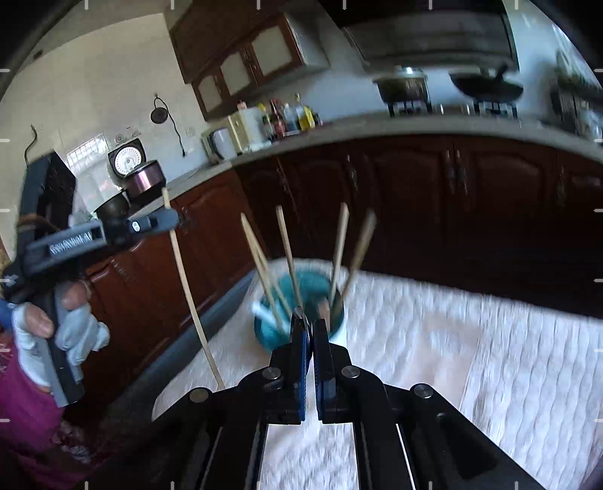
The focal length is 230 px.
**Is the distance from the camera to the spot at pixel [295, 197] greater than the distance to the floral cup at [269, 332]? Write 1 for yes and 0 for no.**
1

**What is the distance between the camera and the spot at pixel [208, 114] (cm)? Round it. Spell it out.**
one hundred forty-seven centimetres

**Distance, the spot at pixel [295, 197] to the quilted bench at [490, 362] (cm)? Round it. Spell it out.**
one hundred ten centimetres

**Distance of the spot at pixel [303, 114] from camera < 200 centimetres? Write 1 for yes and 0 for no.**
1

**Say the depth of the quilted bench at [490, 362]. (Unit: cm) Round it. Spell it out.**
twenty-two centimetres

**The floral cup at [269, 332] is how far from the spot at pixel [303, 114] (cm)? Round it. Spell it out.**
one hundred twenty-nine centimetres

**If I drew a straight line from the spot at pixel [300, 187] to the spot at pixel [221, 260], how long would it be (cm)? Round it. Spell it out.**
sixty-five centimetres

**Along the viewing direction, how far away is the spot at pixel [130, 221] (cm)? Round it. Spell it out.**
fourteen centimetres

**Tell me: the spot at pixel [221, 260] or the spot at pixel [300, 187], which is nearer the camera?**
the spot at pixel [300, 187]

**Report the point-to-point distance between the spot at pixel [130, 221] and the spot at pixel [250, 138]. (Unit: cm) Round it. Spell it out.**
one hundred forty-four centimetres

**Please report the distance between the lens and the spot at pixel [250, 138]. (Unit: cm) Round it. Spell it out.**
one hundred thirty-one centimetres

